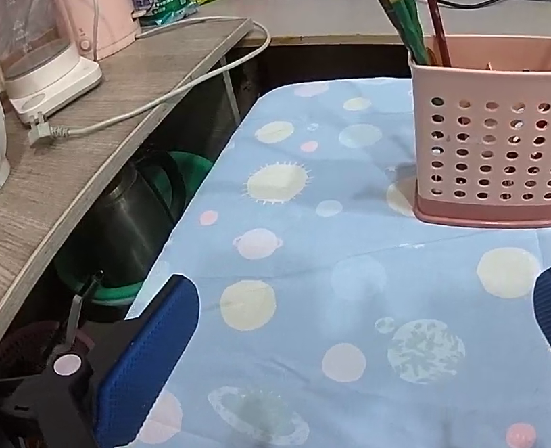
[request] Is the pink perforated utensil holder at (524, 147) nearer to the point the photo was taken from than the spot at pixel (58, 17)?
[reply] yes
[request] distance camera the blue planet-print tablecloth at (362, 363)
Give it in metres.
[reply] 0.270 m
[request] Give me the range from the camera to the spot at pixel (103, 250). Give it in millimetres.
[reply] 601 mm
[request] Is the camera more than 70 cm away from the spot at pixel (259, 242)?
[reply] no
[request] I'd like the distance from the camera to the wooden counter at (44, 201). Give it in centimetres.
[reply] 36.6 cm
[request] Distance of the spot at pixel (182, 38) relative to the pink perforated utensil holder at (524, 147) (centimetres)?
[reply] 53.4 cm
